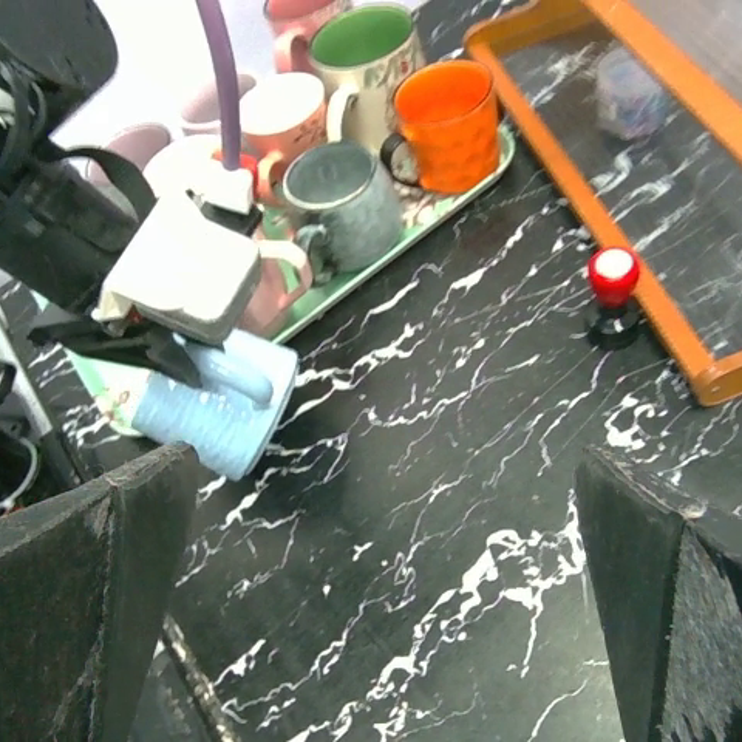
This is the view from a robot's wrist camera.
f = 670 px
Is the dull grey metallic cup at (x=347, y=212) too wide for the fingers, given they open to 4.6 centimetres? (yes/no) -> Yes.
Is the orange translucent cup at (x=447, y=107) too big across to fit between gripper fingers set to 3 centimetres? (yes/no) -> Yes.
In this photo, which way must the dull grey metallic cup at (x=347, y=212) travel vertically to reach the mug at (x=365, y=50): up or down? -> up
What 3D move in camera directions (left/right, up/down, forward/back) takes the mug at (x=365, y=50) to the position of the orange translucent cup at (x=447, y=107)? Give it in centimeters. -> right by 7.4, down by 5.9, back by 1.5
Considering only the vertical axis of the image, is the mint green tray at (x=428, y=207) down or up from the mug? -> down
